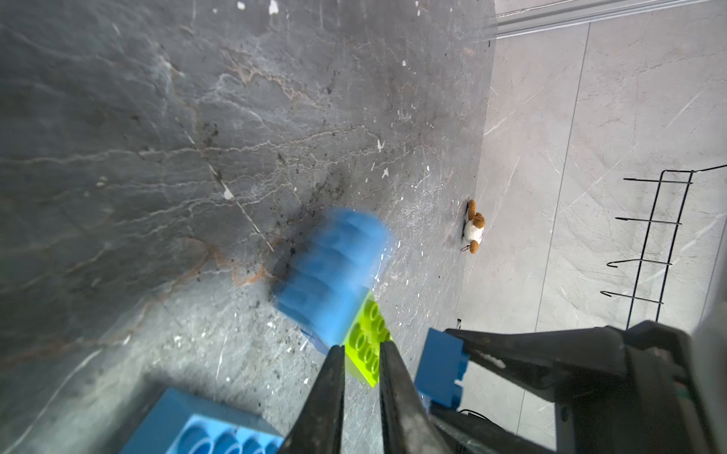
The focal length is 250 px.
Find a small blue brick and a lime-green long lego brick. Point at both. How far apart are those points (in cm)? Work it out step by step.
Small blue brick: at (443, 363), depth ~ 13.2 cm
Lime-green long lego brick: at (369, 333), depth ~ 14.9 cm
Offset across the image ~ 3.8 cm
Depth offset = 14.9 - 13.2 = 1.7 cm
Distance = sqrt(offset across the image**2 + depth offset**2) = sqrt(3.8**2 + 1.7**2) = 4.2 cm
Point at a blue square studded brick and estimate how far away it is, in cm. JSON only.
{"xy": [187, 424], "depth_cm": 8.5}
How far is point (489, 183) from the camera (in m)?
0.672
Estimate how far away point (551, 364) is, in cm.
12.5
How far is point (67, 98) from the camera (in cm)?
6.5
